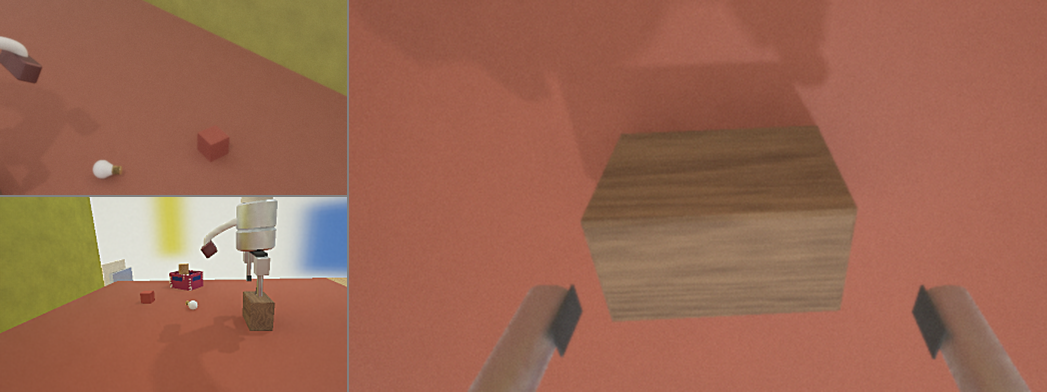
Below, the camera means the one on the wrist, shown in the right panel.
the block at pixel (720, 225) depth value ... 11.4 cm
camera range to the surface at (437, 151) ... 17.6 cm
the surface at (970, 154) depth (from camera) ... 16.3 cm
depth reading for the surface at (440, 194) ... 18.7 cm
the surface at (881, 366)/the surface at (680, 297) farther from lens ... The surface at (881, 366)
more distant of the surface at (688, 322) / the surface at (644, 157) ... The surface at (688, 322)
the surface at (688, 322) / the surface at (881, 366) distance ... 13.2 cm
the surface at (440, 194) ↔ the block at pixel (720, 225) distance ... 14.0 cm
